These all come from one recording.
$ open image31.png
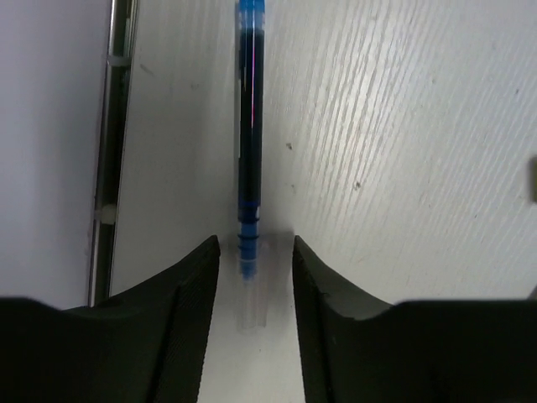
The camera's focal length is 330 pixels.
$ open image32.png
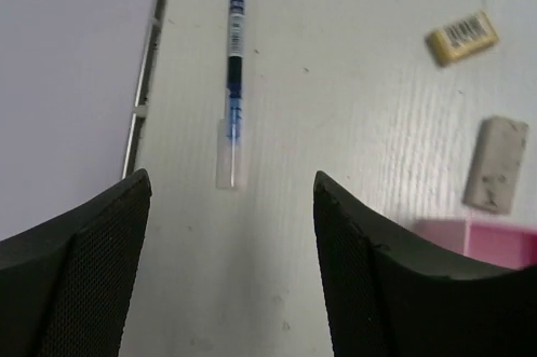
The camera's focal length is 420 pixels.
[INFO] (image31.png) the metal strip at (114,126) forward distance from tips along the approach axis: 2.7 cm.
